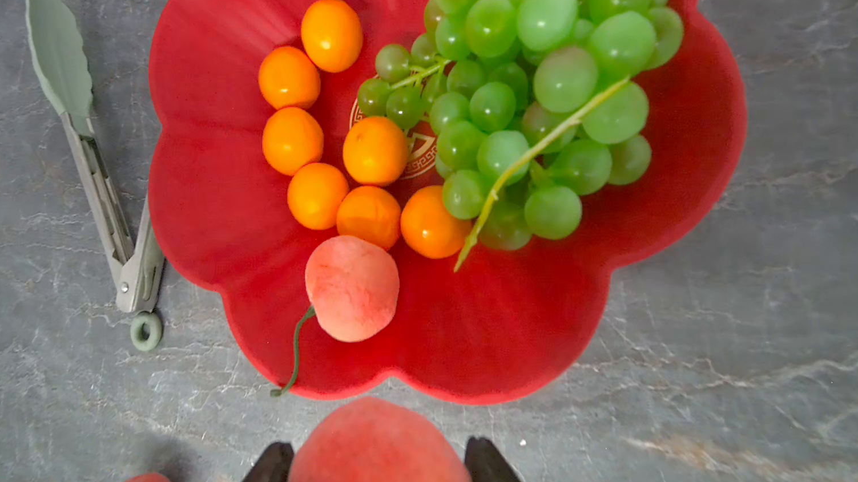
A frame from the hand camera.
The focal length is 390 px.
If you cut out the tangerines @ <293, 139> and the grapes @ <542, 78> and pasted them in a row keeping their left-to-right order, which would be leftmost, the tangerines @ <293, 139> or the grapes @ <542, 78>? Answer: the tangerines
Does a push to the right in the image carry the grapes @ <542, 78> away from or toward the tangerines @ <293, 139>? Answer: away from
